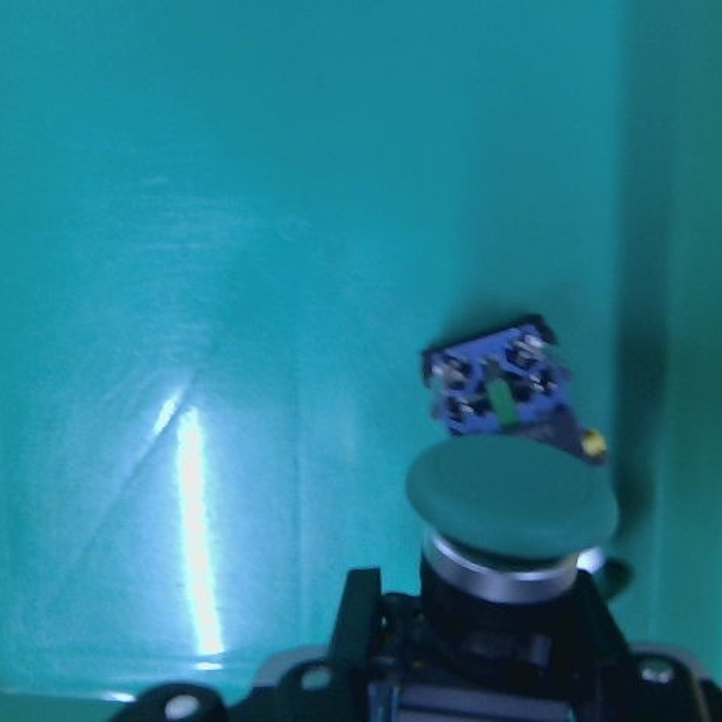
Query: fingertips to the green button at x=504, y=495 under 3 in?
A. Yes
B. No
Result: A.
